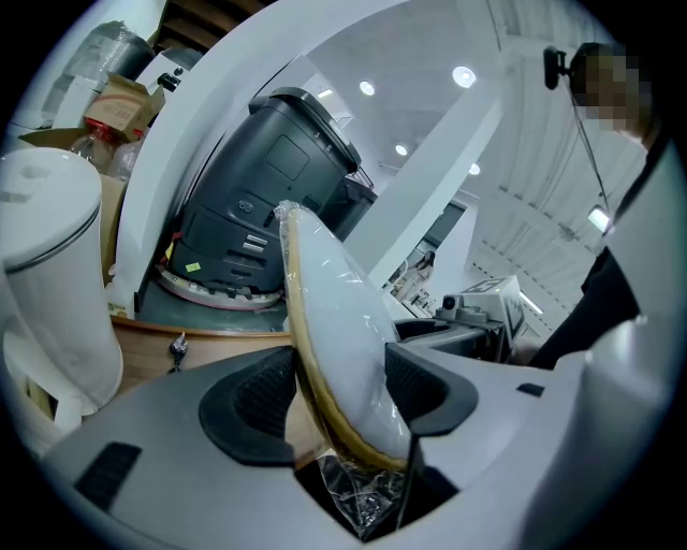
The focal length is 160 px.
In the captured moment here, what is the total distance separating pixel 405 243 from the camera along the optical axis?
0.721 metres

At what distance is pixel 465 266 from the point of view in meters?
4.600

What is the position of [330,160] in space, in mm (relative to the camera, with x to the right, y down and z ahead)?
(-53, -501, 653)

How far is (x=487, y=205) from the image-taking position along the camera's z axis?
6.344 ft

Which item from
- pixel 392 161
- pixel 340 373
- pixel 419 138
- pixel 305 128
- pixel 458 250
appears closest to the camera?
pixel 340 373

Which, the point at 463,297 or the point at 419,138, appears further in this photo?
the point at 419,138

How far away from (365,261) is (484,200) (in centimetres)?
260.4

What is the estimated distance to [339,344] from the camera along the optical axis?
9.5 centimetres

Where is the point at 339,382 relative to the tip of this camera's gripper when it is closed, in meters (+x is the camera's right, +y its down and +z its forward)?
(-0.009, 0.014, -0.024)

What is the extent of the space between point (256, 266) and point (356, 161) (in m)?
0.706

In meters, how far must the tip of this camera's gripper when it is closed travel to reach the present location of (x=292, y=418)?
0.290

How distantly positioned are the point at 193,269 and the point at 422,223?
1.048 metres

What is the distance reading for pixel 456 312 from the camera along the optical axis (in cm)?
17.3

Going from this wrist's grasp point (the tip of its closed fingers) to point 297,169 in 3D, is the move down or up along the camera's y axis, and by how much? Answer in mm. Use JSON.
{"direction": "up", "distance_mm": 472}

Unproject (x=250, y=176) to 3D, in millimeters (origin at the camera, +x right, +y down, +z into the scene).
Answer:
(-338, -349, 506)

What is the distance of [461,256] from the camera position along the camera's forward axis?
474.3 centimetres

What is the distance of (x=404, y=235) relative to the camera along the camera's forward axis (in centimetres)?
67.6

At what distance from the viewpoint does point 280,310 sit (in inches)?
41.36

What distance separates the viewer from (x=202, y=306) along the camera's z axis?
63.0 cm

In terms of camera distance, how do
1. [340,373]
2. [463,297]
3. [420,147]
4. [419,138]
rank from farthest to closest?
1. [419,138]
2. [420,147]
3. [463,297]
4. [340,373]

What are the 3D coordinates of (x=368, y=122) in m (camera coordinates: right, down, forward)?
(0.897, -4.920, 4.249)

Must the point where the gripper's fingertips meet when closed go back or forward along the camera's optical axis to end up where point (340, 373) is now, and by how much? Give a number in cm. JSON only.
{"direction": "back", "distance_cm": 2.1}

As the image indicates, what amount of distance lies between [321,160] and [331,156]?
55 mm

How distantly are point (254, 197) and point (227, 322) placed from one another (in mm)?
608

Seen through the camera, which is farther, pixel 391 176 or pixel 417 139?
pixel 391 176

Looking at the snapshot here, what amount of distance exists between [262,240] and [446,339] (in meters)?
0.750
